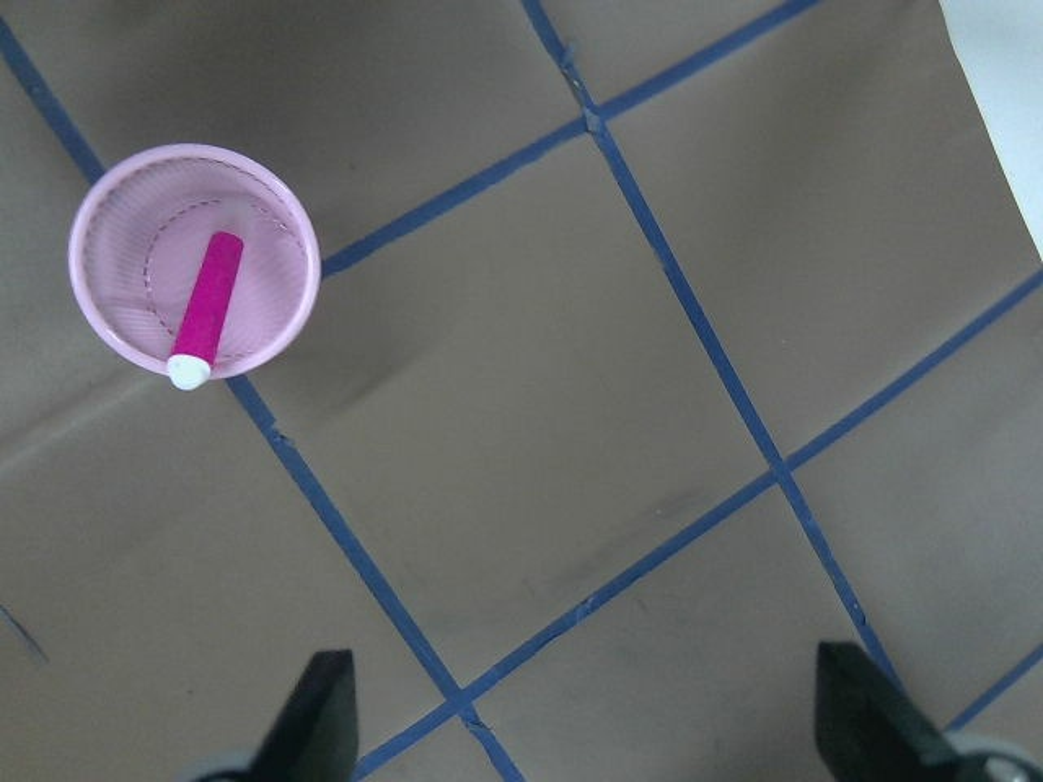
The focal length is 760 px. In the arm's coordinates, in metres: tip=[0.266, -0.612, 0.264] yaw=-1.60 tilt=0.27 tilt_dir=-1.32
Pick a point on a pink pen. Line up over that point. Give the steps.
Pink pen: pixel (189, 365)
Spot straight below the gripper: (422, 481)
Offset right in the image ≈ -0.098 m
Offset up in the image ≈ 0.066 m
Image right, in the arm's axes = (cos(yaw), sin(yaw)) = (cos(-1.60), sin(-1.60)) = (-0.029, -1.000)
Image up, in the arm's axes = (-sin(yaw), cos(yaw)) = (1.000, -0.029)
Move = offset right × image right + offset up × image up = -0.098 × (-0.029, -1.000) + 0.066 × (1.000, -0.029) = (0.069, 0.096) m
New position = tip + move = (0.266, -0.612) + (0.069, 0.096) = (0.335, -0.516) m
Distance to move = √(0.069² + 0.096²) = 0.118 m
Already lined up (within 0.02 m)? 0.118 ≥ 0.02, so no
